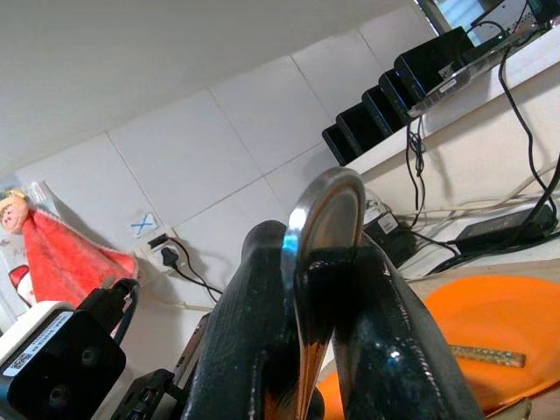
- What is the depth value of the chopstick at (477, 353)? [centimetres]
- 33.0 centimetres
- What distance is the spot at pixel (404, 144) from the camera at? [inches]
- 25.3 inches
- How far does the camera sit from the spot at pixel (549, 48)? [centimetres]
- 39.3 centimetres
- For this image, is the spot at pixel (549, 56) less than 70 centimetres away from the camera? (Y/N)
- Y
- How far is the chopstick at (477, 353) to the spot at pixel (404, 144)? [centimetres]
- 40.5 centimetres
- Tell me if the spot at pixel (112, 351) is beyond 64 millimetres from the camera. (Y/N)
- Y
